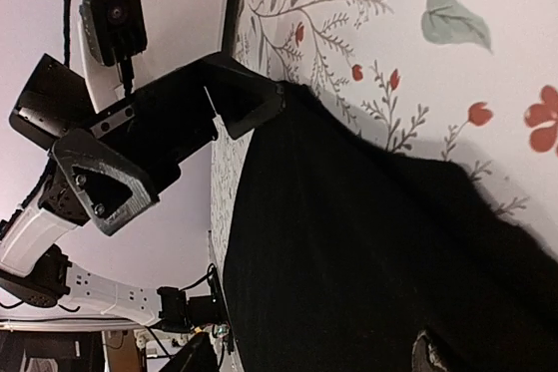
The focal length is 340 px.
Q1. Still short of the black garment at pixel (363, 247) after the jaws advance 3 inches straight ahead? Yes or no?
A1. no

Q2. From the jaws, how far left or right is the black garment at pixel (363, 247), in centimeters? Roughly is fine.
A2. Roughly 2 centimeters right.

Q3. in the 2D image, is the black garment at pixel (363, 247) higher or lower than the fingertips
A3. The black garment at pixel (363, 247) is higher in the 2D image.

